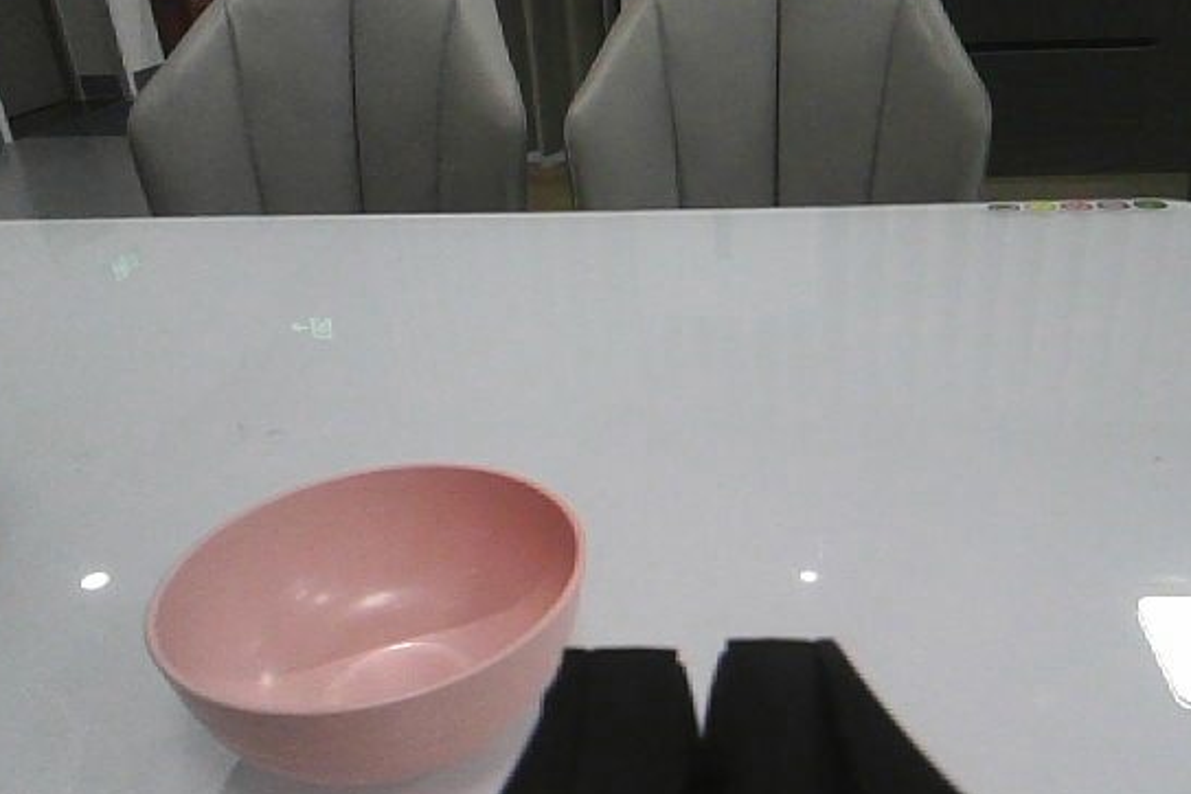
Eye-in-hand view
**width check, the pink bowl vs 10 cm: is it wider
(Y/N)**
Y

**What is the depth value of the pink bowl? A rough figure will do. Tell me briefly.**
The camera is separated from the pink bowl by 40 cm.

